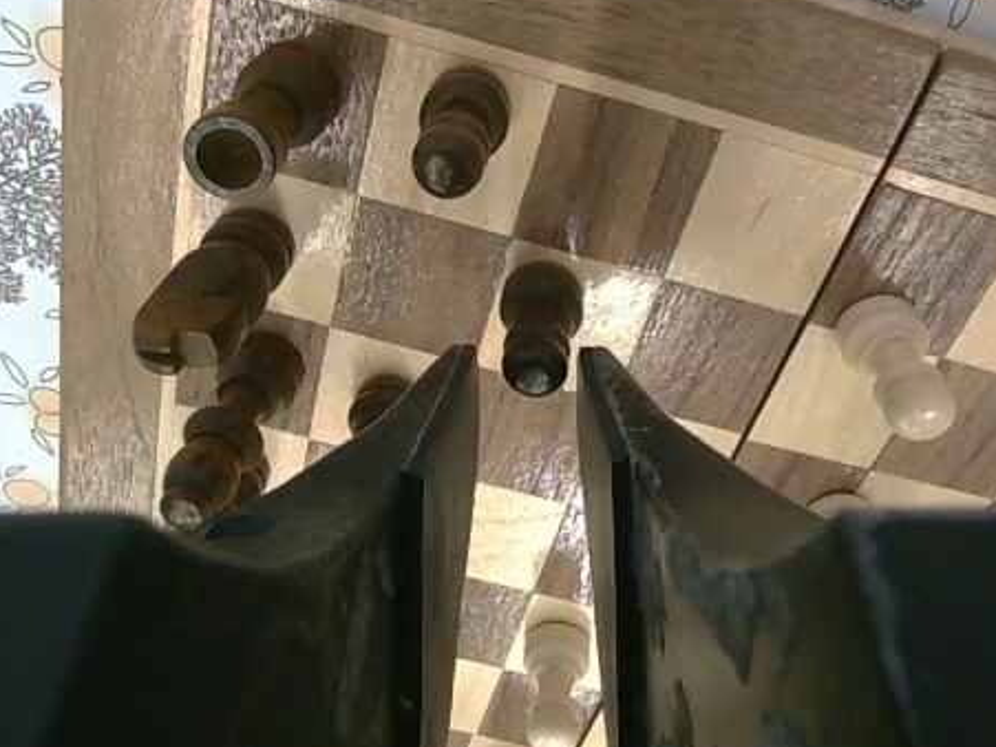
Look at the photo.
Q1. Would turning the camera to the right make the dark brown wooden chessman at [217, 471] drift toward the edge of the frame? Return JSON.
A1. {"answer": "yes"}

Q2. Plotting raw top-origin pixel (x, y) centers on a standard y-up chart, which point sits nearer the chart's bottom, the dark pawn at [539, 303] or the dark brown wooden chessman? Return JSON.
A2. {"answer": "the dark pawn"}

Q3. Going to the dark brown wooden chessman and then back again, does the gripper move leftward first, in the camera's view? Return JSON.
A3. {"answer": "yes"}

